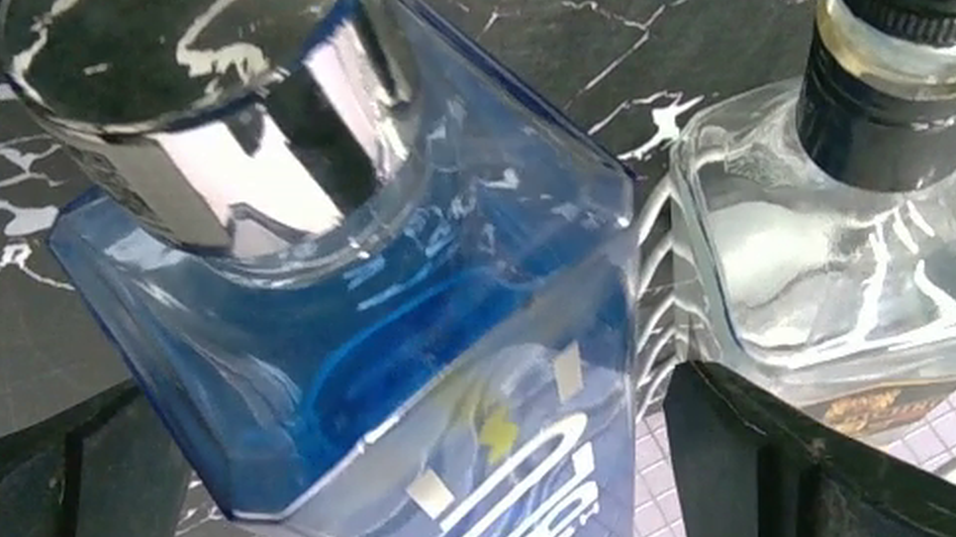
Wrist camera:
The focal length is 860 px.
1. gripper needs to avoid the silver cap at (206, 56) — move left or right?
Right
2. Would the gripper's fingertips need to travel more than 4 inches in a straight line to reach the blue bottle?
No
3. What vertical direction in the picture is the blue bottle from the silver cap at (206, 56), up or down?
Down
